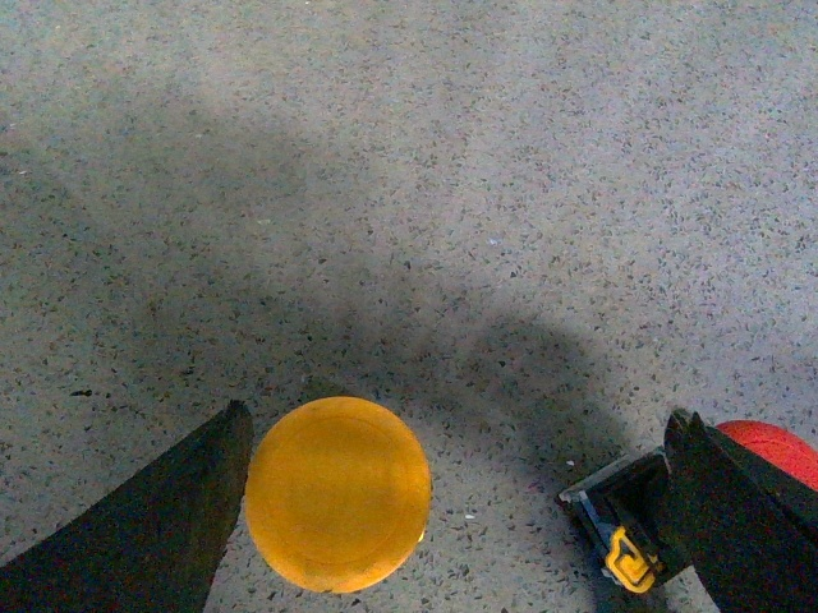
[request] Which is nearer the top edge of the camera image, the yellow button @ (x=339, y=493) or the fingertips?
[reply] the fingertips
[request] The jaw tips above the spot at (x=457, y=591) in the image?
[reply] yep
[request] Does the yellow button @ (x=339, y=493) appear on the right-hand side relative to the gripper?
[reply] nope
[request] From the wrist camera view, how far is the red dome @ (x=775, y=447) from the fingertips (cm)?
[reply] 7.8 centimeters
